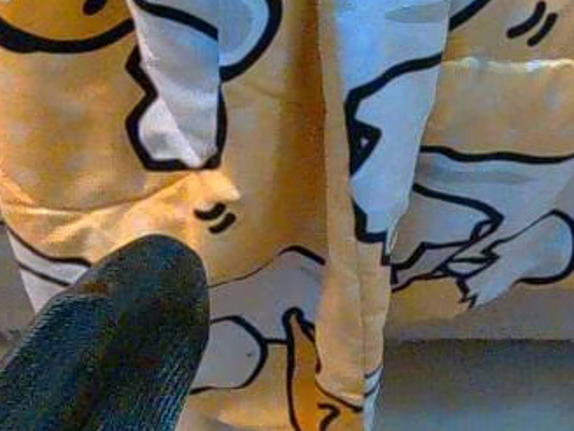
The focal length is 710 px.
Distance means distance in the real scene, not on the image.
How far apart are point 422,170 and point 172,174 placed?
4.94 inches

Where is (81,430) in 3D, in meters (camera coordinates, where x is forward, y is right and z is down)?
(0.069, -0.019, 0.020)

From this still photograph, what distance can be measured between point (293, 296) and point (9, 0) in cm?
24.4

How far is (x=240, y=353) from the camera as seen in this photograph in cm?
50.5

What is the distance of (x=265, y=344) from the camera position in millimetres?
499

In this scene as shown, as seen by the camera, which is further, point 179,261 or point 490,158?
point 490,158

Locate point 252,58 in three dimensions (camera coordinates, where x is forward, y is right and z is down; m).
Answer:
(0.261, -0.013, -0.058)

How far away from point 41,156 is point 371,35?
0.550 ft

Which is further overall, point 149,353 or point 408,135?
point 408,135

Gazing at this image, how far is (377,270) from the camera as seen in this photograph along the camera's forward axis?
1.133ft

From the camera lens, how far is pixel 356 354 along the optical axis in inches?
15.70

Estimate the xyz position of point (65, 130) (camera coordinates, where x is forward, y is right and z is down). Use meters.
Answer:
(0.328, -0.098, -0.038)

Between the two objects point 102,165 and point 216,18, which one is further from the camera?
point 102,165

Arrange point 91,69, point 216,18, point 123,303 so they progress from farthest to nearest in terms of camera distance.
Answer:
point 91,69 > point 216,18 > point 123,303

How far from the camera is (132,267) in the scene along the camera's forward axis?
90mm

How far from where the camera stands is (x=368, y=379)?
0.42m

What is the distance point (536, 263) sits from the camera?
17.58 inches

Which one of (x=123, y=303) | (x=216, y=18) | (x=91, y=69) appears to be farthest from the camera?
(x=91, y=69)

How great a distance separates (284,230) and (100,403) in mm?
292

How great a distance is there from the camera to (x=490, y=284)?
0.46 meters

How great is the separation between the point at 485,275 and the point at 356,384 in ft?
0.36

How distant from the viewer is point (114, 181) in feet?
1.14

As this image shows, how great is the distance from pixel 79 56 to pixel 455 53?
0.16 metres
